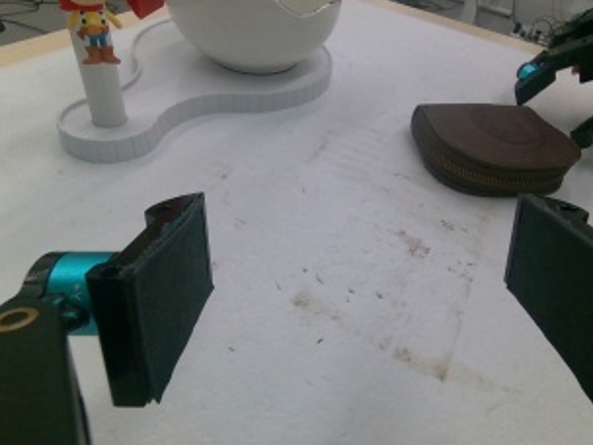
### Measure the width of the pouch @ (496, 151) from the image. Roughly is fine.
0.11 m

### How far away does the pouch @ (496, 151) sit from the point where this was shot? Roughly is fine.
0.27 m

